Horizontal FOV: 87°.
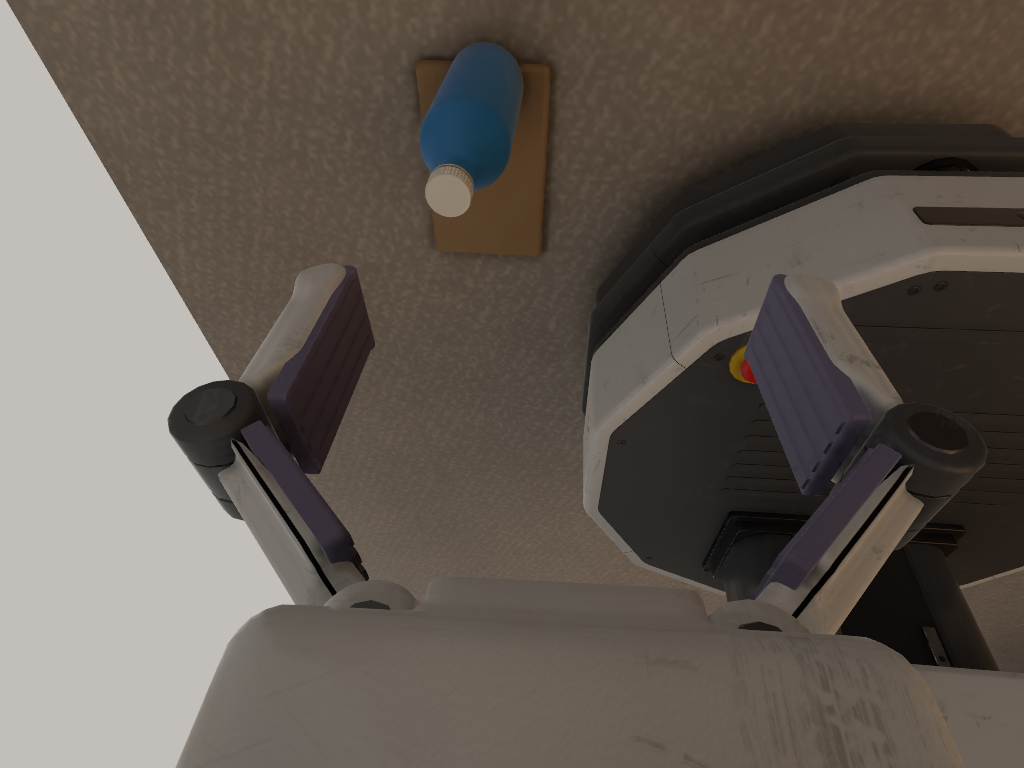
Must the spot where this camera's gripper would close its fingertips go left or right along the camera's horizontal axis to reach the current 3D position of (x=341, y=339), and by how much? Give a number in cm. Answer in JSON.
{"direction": "left", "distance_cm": 4.9}

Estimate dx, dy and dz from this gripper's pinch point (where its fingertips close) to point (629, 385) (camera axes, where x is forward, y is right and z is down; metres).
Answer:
(0.346, 0.093, 0.020)

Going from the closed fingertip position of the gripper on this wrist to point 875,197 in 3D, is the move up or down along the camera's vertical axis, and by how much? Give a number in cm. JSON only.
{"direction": "up", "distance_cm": 12.0}

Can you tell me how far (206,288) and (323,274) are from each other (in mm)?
750

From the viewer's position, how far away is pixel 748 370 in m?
0.422

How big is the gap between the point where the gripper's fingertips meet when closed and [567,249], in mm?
549

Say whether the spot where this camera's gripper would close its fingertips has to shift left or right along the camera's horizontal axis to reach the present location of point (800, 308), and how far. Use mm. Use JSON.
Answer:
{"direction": "right", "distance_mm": 49}

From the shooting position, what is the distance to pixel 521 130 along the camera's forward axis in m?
0.550

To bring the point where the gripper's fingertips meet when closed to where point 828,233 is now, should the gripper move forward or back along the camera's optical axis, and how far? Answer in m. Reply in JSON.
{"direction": "forward", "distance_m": 0.270}

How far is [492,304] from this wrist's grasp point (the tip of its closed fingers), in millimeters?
607

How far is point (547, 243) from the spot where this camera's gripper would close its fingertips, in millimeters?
545

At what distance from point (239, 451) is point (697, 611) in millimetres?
73

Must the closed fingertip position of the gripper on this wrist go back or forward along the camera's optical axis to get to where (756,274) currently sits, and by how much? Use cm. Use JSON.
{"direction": "forward", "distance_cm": 28.3}

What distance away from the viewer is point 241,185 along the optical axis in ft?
2.091

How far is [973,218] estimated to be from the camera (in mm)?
368

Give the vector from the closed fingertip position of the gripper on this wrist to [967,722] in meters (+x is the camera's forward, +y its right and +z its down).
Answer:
(0.156, 0.233, 0.200)

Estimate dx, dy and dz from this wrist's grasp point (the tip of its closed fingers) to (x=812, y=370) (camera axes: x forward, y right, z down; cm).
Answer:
(-3.0, 4.6, 1.6)

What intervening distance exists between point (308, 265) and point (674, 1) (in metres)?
0.506

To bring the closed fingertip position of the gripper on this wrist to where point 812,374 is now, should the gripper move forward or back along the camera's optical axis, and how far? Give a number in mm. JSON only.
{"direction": "back", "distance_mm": 30}

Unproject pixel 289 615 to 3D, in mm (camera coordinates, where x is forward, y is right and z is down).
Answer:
(57, -23, 24)
